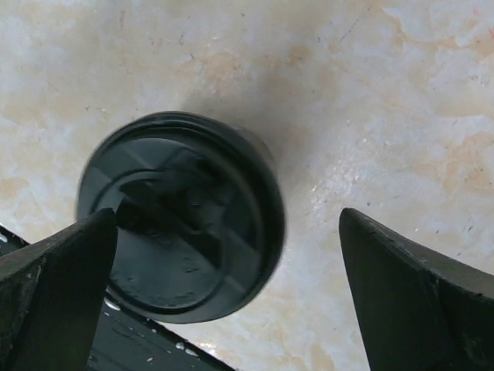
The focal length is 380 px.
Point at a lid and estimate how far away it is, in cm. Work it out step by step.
Pixel: (182, 178)
Edges: (144, 117), (224, 316)
Span in pixels = √((224 - 144)² + (316 - 117)²) = 214 px
Actual span ≈ 8.8 cm
Distance = focal length · actual span / span in pixels = 380 · 8.8 / 214 = 15.6 cm
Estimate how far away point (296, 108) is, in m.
0.238
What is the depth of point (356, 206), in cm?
24.9
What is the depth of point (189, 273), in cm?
15.0
